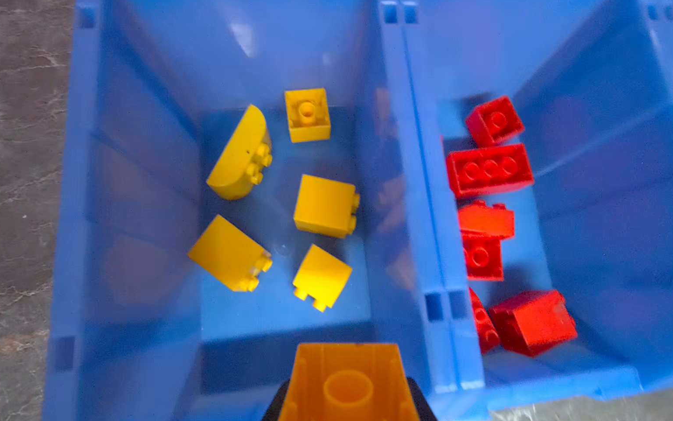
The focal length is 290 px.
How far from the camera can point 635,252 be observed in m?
0.171

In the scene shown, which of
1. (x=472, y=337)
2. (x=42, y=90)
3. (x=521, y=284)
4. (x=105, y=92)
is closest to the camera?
(x=472, y=337)

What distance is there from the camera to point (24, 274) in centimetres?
21.9

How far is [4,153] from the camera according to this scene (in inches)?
9.45

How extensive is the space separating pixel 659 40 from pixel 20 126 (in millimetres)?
436

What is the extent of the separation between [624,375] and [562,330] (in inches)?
1.44

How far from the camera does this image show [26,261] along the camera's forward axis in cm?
22.2

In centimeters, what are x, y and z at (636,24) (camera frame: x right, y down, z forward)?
(17.2, -9.9, 16.8)

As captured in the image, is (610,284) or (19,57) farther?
(19,57)

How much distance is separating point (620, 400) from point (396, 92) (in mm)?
288

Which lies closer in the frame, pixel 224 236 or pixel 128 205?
pixel 128 205

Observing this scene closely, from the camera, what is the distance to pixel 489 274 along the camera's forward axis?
214 millimetres

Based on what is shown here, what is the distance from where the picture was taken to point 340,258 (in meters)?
0.231

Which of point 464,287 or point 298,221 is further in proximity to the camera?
point 298,221

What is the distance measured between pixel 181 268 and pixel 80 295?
78mm

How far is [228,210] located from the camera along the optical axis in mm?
235

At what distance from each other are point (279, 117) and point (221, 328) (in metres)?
0.162

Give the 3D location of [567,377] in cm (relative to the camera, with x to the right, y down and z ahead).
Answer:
(14.0, 9.5, 16.8)

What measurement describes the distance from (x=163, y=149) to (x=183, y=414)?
0.494 ft

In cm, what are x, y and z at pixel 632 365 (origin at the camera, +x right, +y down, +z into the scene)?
(18.6, 9.1, 17.3)

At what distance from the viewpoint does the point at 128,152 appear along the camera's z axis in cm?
15.3

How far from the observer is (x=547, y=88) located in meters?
0.234

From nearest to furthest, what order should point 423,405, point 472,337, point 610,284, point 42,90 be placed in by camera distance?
point 423,405, point 472,337, point 610,284, point 42,90
